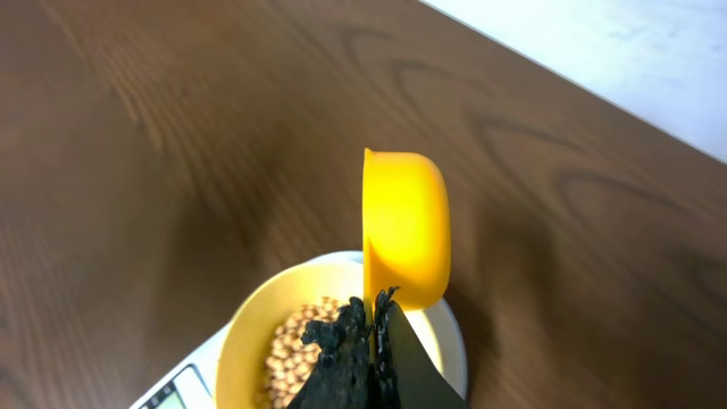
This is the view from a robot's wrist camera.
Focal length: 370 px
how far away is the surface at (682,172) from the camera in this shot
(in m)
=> Close to 0.315 meters.
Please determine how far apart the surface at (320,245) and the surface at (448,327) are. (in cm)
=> 12.6 centimeters or so.
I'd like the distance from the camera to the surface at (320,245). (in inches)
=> That's 12.4 inches.
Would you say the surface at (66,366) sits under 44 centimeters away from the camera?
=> yep
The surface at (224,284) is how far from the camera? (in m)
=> It's roughly 0.307 meters from the lens.
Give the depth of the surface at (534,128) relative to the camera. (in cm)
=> Maybe 35.2 centimeters.
